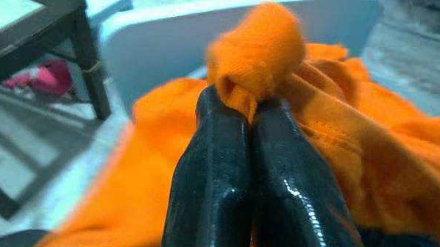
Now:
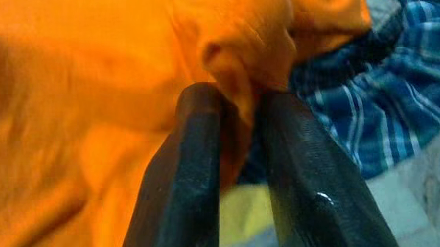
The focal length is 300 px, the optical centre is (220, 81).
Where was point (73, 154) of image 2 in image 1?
out of view
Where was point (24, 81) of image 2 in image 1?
out of view
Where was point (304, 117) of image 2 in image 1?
on the gripper
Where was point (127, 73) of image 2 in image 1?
out of view
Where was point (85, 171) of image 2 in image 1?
out of view
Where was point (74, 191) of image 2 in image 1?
out of view
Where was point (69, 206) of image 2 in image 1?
out of view
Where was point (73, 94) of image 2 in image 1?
out of view
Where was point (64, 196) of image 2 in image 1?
out of view
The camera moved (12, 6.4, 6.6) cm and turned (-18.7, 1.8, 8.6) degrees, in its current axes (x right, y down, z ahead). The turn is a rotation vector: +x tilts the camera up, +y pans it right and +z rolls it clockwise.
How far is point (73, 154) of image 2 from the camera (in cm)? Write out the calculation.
In image 1: out of view, so can't triangulate
Estimated depth ≈ 10.0 cm
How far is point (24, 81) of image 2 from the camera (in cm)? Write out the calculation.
In image 1: out of view, so can't triangulate
Estimated depth ≈ 10.1 cm
